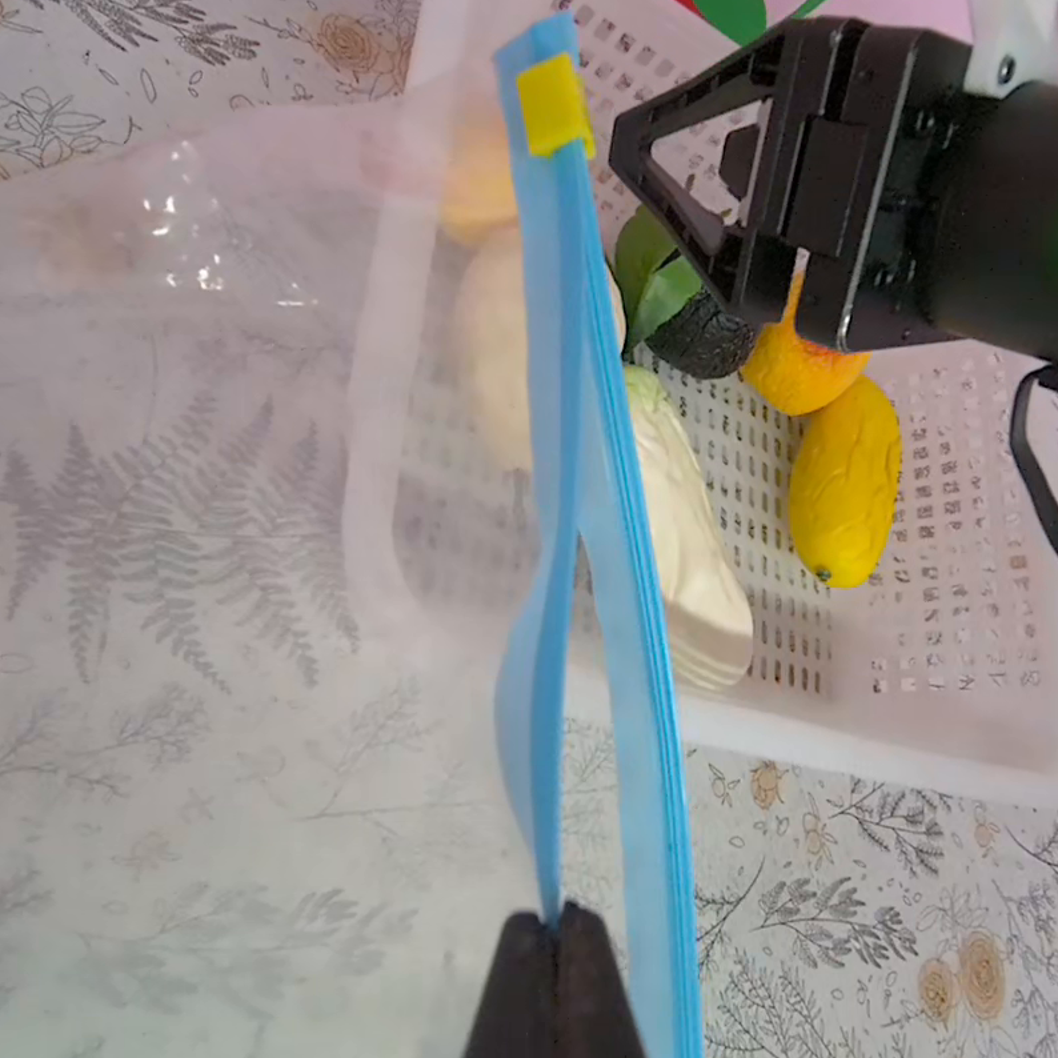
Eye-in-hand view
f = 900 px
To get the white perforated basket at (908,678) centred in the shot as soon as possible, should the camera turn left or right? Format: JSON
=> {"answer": "right"}
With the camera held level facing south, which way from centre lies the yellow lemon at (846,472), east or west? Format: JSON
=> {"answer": "west"}
